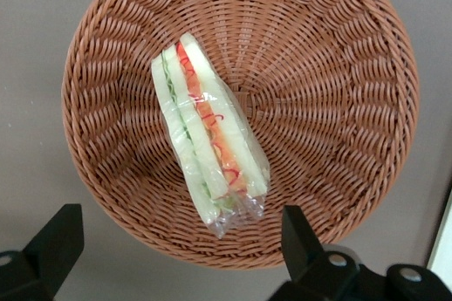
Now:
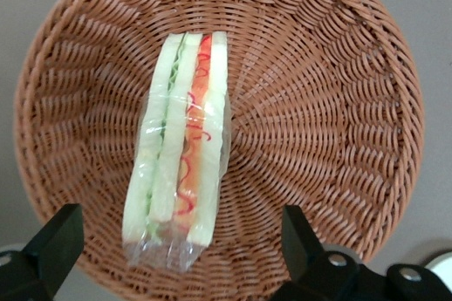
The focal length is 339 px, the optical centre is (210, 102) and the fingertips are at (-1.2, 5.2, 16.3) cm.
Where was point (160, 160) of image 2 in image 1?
[197, 155]
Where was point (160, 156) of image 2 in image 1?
[195, 152]
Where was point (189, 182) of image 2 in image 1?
[225, 157]
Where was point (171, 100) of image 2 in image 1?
[180, 108]
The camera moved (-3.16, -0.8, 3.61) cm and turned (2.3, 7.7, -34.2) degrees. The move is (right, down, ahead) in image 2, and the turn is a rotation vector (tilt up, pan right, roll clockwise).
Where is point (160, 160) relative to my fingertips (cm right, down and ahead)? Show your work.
In image 1: (197, 155)
Lens distortion: small
With the camera's turn undone = (197, 155) rotated by (-2.3, -7.7, 34.2) degrees = (121, 139)
Disparity in x = 121 - 160 = -39 px
Pixels from centre = 121 - 210 = -89 px
Depth = (focal length × move right - pixels from centre × move ahead) / disparity = (339 × (-3.16) - (-89) × 3.61) / (-39) = (-1071.24 - (-321.29)) / (-39) = -749.95 / (-39) = 19.2 cm
Right of the camera = (x - centre x) × depth / focal length = (160 - 210) × 19.2 / 339 = -2.8 cm
Down from the camera = (y - centre y) × depth / focal length = (160 - 102) × 19.2 / 339 = 3.3 cm
From the fingertips = (right, down, depth) - fingertips = (-2.8, 3.3, 19.2) - (-1.2, 5.2, 16.3) = (-1.6, -1.9, 2.9) cm
If I closed now, would that point be between the fingertips? no
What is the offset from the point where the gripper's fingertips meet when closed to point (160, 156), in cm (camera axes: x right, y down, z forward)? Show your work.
In image 1: (195, 152)
Lens distortion: small
With the camera's turn undone = (195, 152) rotated by (-2.3, -7.7, 34.2) degrees = (121, 135)
Disparity in x = 121 - 160 = -39 px
Pixels from centre = 121 - 210 = -89 px
Depth = (focal length × move right - pixels from centre × move ahead) / disparity = (339 × (-3.16) - (-89) × 3.61) / (-39) = (-1071.24 - (-321.29)) / (-39) = -749.95 / (-39) = 19.2 cm
Right of the camera = (x - centre x) × depth / focal length = (160 - 210) × 19.2 / 339 = -2.8 cm
Down from the camera = (y - centre y) × depth / focal length = (156 - 102) × 19.2 / 339 = 3.1 cm
From the fingertips = (right, down, depth) - fingertips = (-2.8, 3.1, 19.2) - (-1.2, 5.2, 16.3) = (-1.6, -2.1, 2.9) cm
If I closed now, would that point be between the fingertips? no
